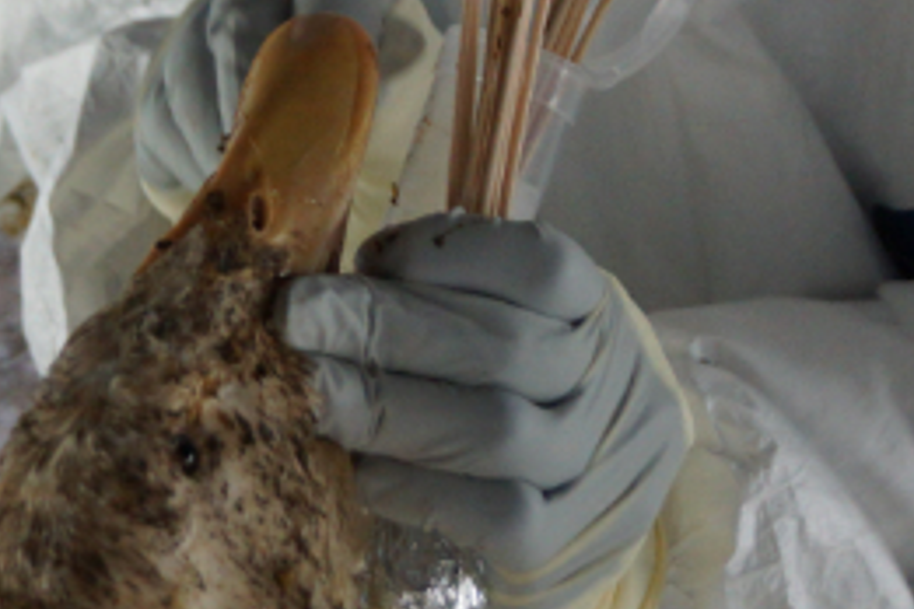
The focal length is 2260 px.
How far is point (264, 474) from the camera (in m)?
0.56
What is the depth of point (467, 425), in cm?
58.2
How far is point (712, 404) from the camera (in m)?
0.66
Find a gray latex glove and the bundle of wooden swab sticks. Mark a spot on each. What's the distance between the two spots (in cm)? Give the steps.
Gray latex glove: pixel (495, 400), depth: about 58.3 cm
Bundle of wooden swab sticks: pixel (523, 22), depth: about 66.5 cm
Difference across the image: about 9.8 cm
Depth difference = 66.5 - 58.3 = 8.2 cm
Total distance = sqrt(difference across the image^2 + depth difference^2) = sqrt(9.8^2 + 8.2^2) = 12.8 cm
